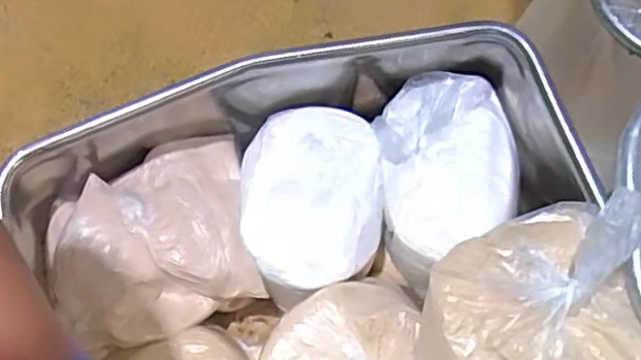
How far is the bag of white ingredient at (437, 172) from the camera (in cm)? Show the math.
Edge pixels: (403, 85), (424, 296)
Real size: about 28.2 cm
Size in pixels = sqrt((424 - 403)^2 + (296 - 85)^2) = 212 px
Focal length: about 690 px
Depth = focal length * real size / size in pixels = 690 * 28.2 / 212 = 91.8 cm
